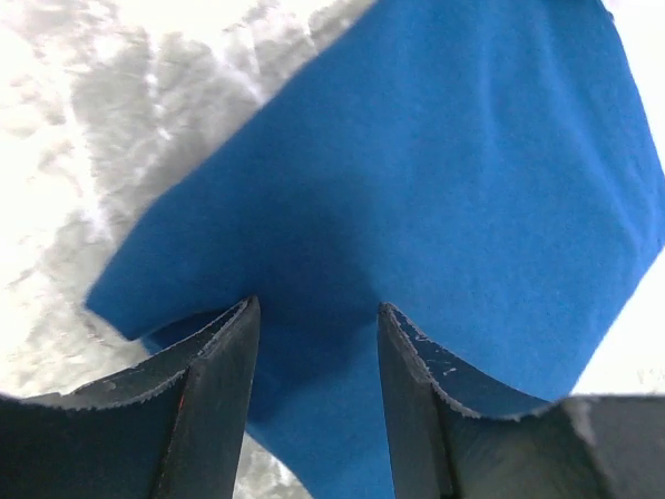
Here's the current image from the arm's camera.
**Need depth of pixel (181, 242) from the camera. Use millimeters. Roughly is fine.**
137 mm.

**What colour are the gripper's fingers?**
The gripper's fingers are black.

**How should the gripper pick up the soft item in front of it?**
Pinch a raised fold or loose edge between the fingers and lift it gently, without pressing hard into the surface below.

**distance from camera to the blue cloth at (459, 178)? Use millimeters. Roughly is fine.**
186 mm.

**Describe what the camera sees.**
A blue cloth lies on a pale, mottled grey and white surface, with a fold along its left side. Two dark gripper fingers reach in from the bottom of the view, over the cloth. The right side of the scene is very bright.

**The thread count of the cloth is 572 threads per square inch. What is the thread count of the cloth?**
572 threads per square inch

